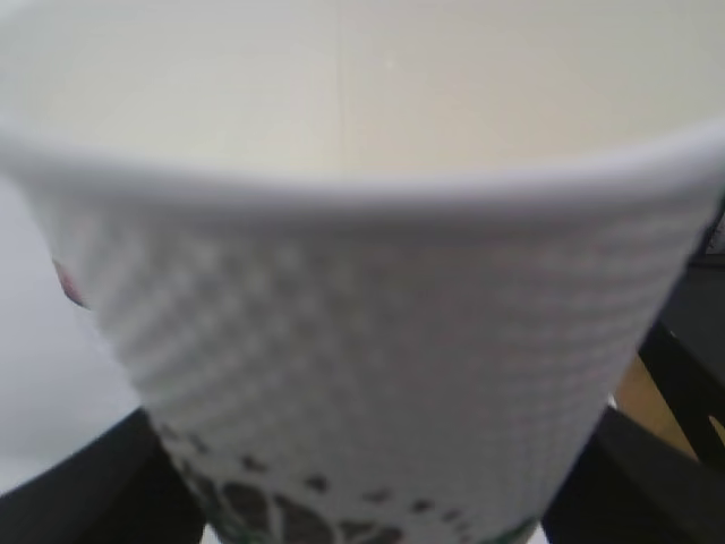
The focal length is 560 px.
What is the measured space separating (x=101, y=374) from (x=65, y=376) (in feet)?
0.061

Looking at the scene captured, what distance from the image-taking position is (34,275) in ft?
1.149

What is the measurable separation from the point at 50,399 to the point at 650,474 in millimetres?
284

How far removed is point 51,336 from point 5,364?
26 mm

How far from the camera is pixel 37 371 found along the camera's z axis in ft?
0.958

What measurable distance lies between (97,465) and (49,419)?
231 mm

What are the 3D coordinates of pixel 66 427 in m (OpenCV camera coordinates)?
(-0.139, 0.082, 0.264)

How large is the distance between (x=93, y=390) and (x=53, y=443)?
31 mm

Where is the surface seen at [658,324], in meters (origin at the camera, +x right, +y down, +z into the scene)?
(0.182, 0.044, 0.346)

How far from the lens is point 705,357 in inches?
12.76

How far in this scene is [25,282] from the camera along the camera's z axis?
345 millimetres

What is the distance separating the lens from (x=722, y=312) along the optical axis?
1.166 ft

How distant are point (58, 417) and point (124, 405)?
0.101ft

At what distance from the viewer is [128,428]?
8.3cm

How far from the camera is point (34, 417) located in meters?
0.270

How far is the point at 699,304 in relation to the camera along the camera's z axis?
361 millimetres

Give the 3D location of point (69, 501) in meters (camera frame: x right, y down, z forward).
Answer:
(-0.035, 0.030, 0.068)

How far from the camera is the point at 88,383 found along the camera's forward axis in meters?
0.284
